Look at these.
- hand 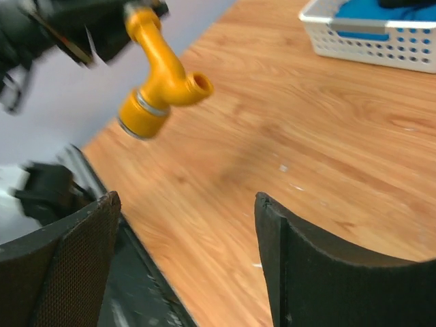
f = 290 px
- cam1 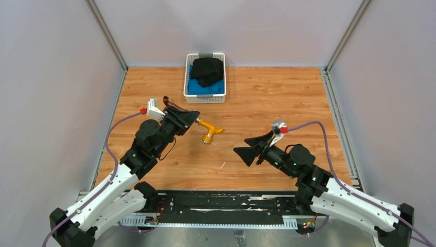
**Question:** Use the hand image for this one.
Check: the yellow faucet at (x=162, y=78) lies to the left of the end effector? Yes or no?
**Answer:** yes

